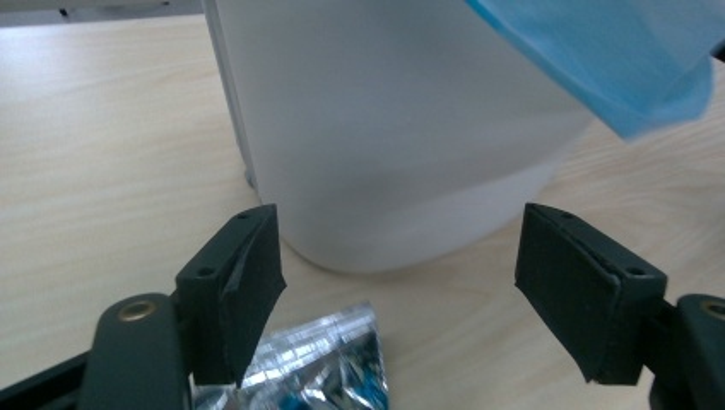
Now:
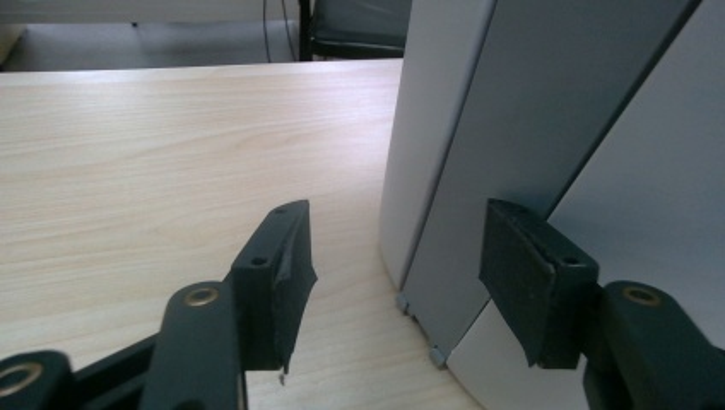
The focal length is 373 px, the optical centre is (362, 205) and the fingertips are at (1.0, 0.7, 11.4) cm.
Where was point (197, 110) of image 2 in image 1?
[121, 54]
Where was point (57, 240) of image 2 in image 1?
out of view
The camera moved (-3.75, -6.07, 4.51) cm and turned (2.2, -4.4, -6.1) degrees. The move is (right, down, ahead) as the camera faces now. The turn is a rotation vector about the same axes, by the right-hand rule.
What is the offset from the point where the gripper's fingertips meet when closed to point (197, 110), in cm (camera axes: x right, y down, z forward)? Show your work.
Same point in image 1: (121, 54)
Lens distortion: small
With the camera's turn undone = (121, 54) rotated by (-2.2, 4.4, 6.1) degrees = (178, 55)
Disparity in y = 55 - 110 = -55 px
Pixels from centre = 55 - 205 = -150 px
Depth = (focal length * move down - pixels from centre * move ahead) / disparity = (373 * (-6.07) - (-150) * 4.51) / (-55) = (-2264.11 - (-676.5)) / (-55) = -1587.61 / (-55) = 28.9 cm
Right of the camera = (x - centre x) * depth / focal length = (197 - 362) * 28.9 / 373 = -12.8 cm
Down from the camera = (y - centre y) * depth / focal length = (110 - 205) * 28.9 / 373 = -7.4 cm
From the fingertips = (right, down, depth) - fingertips = (-12.8, -7.4, 28.9) - (1.0, 0.7, 11.4) = (-13.8, -8.1, 17.5) cm
Is that point where the fingertips would close? no
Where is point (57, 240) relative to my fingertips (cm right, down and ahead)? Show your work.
Same point in image 1: out of view, so can't triangulate
Estimated depth ≈ 19.6 cm
Right of the camera ≈ -16.3 cm
Down from the camera ≈ 1.8 cm
From the fingertips = (right, down, depth) - fingertips = (-16.3, 1.8, 19.6) - (1.0, 0.7, 11.4) = (-17.3, 1.1, 8.2) cm
Is that point where the fingertips would close? no
